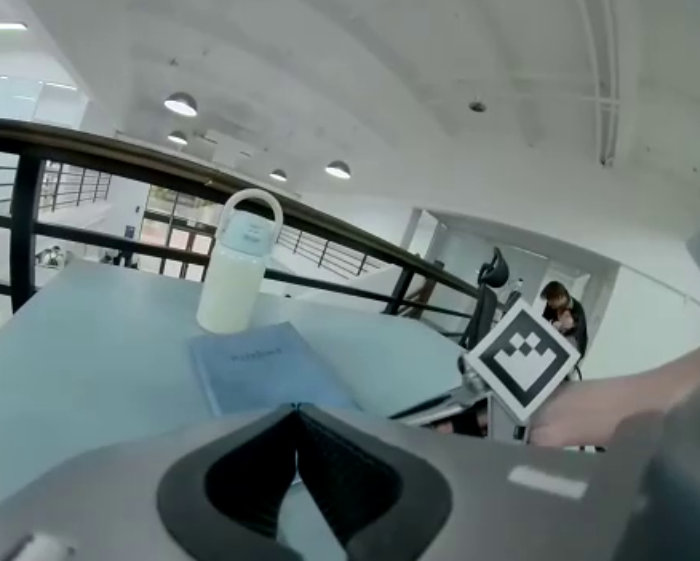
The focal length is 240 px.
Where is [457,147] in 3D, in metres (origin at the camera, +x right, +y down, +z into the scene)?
(2.111, -2.468, 4.245)

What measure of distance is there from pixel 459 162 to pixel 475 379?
5.045m

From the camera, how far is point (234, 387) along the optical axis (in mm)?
225

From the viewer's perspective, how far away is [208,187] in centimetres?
50.5

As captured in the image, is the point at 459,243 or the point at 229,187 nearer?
the point at 229,187

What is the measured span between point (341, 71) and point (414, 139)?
6.785 ft

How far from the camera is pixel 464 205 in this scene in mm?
4169

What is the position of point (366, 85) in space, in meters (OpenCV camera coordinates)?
(0.410, -3.139, 3.377)

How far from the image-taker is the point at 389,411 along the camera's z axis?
327mm

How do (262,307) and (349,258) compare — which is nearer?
(262,307)

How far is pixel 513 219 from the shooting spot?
11.967ft

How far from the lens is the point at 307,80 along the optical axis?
343.6 cm

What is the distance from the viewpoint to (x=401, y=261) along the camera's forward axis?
43.94 inches

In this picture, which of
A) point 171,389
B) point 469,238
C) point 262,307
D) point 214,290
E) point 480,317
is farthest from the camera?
point 469,238

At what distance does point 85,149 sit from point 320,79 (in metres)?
4.352

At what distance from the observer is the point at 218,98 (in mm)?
3958

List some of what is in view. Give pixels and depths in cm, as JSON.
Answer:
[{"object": "notebook", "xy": [262, 370], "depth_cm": 26.5}]

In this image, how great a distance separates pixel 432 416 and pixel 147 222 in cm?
783.4
